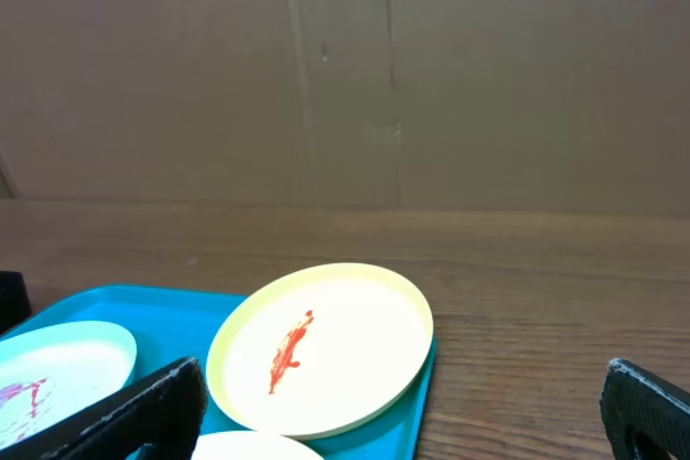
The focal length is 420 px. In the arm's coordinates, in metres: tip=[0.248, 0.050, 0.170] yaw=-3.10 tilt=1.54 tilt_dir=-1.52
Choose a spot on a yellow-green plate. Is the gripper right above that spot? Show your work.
Yellow-green plate: at (322, 345)
Going straight down, the gripper lands: below the picture
Offset right in the picture ~ -0.085 m
Offset up in the picture ~ 0.215 m
Picture right, in the arm's axes = (cos(yaw), sin(yaw)) = (cos(-3.10), sin(-3.10)) = (-0.999, -0.042)
Picture up, in the arm's axes = (-sin(yaw), cos(yaw)) = (0.042, -0.999)
Move = offset right * picture right + offset up * picture up = -0.085 * (-0.999, -0.042) + 0.215 * (0.042, -0.999) = (0.094, -0.211) m
Goal = tip + move = (0.248, 0.050) + (0.094, -0.211) = (0.342, -0.161) m
Length of the move = sqrt(0.094**2 + (-0.211)**2) = 0.231 m
Lined up (within 0.02 m)? 0.231 >= 0.02, so no
